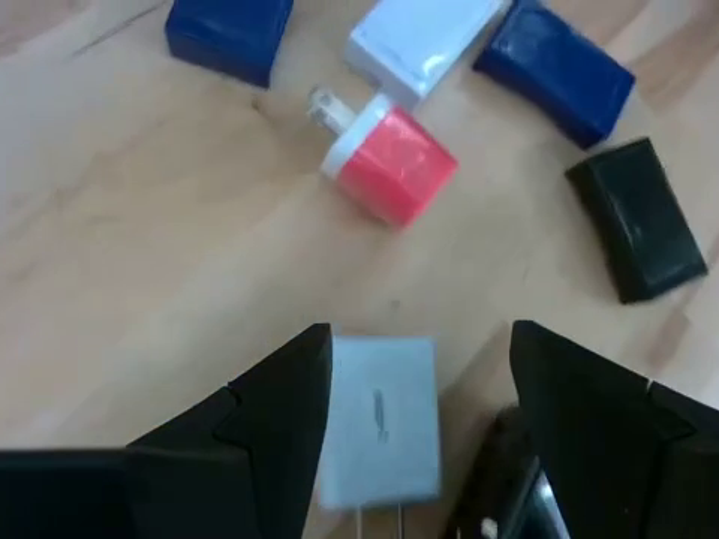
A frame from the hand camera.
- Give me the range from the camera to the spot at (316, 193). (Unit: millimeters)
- Approximately 174 millimeters
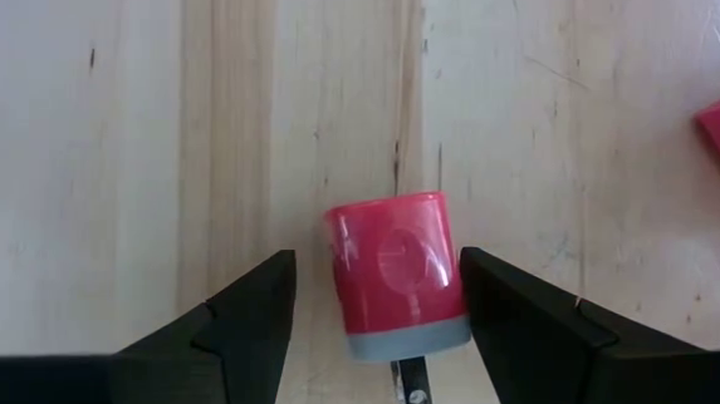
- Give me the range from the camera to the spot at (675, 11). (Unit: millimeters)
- Approximately 124 millimeters
